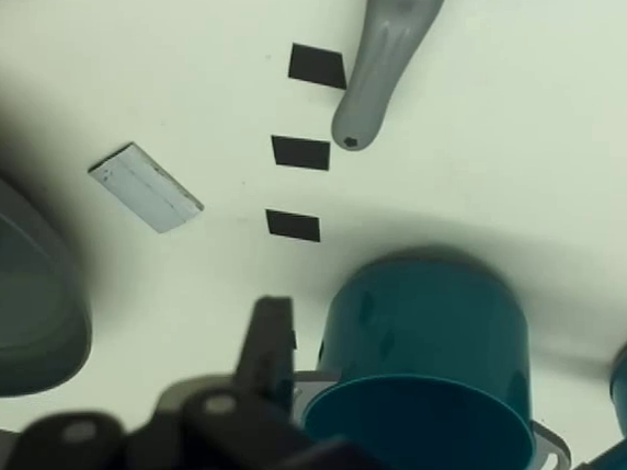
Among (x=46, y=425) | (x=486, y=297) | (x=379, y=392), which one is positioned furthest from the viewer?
(x=379, y=392)

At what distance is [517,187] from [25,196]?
0.854ft

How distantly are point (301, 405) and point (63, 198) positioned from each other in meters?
0.170

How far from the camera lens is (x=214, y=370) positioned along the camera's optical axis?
0.546 m

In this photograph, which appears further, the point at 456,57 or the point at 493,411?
the point at 493,411

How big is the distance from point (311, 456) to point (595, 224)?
1.070 ft

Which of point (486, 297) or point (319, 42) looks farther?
point (486, 297)

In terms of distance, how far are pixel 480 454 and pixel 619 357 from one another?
0.350ft

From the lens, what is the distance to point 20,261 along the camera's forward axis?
18.15 inches

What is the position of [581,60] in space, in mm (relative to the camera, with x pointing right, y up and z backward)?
(110, 72, -325)

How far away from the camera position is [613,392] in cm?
45.9

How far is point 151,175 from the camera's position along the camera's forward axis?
16.32 inches

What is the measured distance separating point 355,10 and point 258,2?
0.041 metres

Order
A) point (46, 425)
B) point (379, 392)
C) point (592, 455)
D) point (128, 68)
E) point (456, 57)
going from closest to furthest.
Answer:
point (46, 425) < point (456, 57) < point (128, 68) < point (379, 392) < point (592, 455)

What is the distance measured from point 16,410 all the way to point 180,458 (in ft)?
1.880

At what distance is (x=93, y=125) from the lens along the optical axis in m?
0.397

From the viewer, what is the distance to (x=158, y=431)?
119mm

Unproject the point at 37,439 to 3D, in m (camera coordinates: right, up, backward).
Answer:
(-0.036, -0.027, -0.108)

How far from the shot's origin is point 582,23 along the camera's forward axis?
0.313 meters

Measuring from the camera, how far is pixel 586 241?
15.75 inches

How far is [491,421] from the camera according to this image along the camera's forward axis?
432 millimetres

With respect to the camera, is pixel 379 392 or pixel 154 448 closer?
pixel 154 448

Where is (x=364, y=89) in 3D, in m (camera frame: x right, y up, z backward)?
(0.021, 0.060, -0.326)
